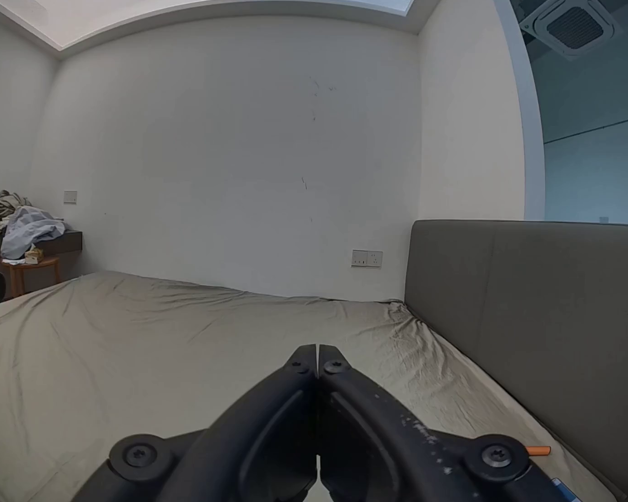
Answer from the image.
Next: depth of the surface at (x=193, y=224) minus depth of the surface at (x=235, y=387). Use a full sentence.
Depth-wise, the surface at (x=193, y=224) exceeds the surface at (x=235, y=387) by 81.9 centimeters.
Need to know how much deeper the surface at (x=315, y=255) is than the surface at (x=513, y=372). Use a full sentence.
The surface at (x=315, y=255) is more remote from the camera than the surface at (x=513, y=372) by 94.1 centimeters.
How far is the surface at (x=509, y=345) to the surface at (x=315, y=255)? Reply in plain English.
Straight-line distance, the surface at (x=509, y=345) to the surface at (x=315, y=255): 108.0 centimeters.
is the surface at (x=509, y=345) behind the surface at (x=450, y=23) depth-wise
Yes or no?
No
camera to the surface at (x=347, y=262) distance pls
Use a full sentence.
The surface at (x=347, y=262) appears at a camera distance of 147.2 centimeters.
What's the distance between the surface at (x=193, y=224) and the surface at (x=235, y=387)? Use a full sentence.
The straight-line distance between the surface at (x=193, y=224) and the surface at (x=235, y=387) is 109.3 centimeters.
